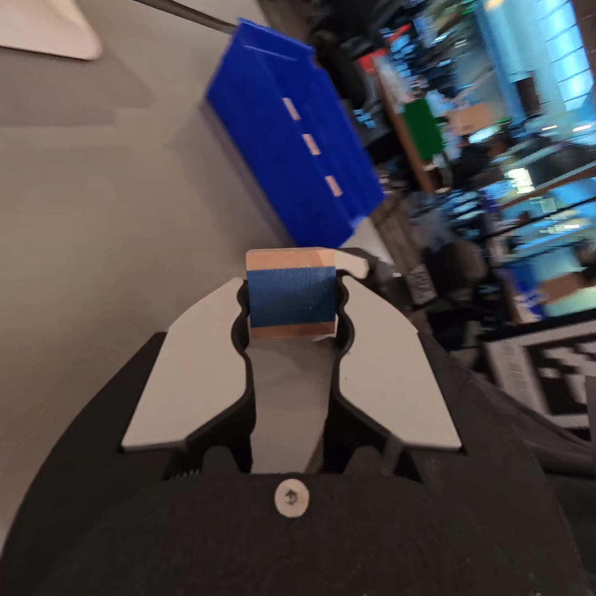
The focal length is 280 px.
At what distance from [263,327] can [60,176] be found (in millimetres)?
236

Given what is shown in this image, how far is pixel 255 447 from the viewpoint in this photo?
0.946 ft

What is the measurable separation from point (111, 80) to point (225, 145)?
138 millimetres

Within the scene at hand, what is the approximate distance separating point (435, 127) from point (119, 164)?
5.443 feet

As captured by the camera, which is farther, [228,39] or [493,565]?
[228,39]

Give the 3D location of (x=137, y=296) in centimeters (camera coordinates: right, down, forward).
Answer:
(-14.1, 0.0, 24.8)

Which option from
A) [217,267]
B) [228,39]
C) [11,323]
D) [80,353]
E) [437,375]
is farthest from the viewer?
[228,39]

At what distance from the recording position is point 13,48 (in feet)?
0.773

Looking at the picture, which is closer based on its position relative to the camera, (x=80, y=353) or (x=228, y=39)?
(x=80, y=353)

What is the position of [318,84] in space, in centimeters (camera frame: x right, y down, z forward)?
(3.5, -36.9, 49.7)

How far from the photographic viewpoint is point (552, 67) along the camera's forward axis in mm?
4260

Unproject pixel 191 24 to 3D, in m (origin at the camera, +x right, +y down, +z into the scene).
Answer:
(-0.158, -0.405, 0.424)

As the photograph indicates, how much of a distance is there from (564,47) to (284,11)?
14.025 ft

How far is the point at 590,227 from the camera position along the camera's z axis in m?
4.459

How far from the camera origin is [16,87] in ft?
0.749

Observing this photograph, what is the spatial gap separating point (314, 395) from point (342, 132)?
0.456 m

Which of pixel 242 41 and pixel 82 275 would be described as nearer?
pixel 82 275

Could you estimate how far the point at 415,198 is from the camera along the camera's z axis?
432.0cm

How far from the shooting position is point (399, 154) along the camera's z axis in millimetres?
1632

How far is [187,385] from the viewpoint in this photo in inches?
2.90

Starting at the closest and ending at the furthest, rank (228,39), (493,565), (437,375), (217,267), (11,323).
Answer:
1. (493,565)
2. (437,375)
3. (11,323)
4. (217,267)
5. (228,39)

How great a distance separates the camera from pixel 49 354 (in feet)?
0.632

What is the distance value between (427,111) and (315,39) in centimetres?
95.7
